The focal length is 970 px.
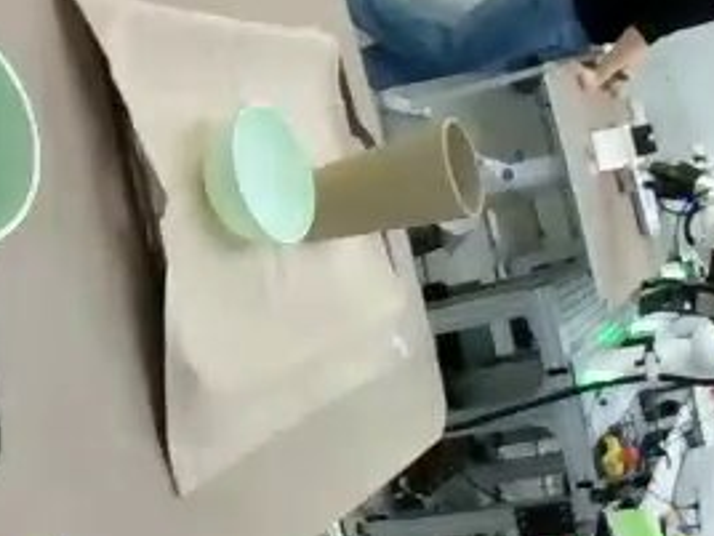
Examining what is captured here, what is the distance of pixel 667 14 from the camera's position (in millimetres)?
2427

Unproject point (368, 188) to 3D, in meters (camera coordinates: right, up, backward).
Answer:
(0.011, 0.068, -0.825)

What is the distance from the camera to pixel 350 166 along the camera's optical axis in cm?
83.7

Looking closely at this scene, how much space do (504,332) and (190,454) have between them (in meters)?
2.282

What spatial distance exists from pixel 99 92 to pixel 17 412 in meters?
0.247

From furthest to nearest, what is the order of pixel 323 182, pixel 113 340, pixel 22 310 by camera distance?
pixel 323 182
pixel 113 340
pixel 22 310

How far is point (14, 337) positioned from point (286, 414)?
304 millimetres

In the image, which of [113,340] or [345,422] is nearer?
[113,340]

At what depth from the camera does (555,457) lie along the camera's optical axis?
2.777 m

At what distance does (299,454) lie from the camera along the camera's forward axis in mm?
808

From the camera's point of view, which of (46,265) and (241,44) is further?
(241,44)

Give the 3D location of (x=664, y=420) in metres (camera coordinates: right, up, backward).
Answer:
(0.945, -0.470, -2.851)

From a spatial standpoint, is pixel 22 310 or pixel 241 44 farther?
pixel 241 44

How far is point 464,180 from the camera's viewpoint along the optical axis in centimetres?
85.1

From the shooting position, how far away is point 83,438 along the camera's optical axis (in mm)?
580

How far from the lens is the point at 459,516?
2.558m

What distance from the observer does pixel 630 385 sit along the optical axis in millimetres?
2463

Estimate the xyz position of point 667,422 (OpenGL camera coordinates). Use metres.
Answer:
(0.956, -0.480, -2.859)

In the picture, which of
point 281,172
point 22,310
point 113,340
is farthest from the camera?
point 281,172

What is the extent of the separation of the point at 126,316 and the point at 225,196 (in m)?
0.122

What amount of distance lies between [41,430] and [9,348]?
0.053 metres

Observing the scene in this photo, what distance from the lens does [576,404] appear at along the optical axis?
2421mm

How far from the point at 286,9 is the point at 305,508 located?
1.625 ft
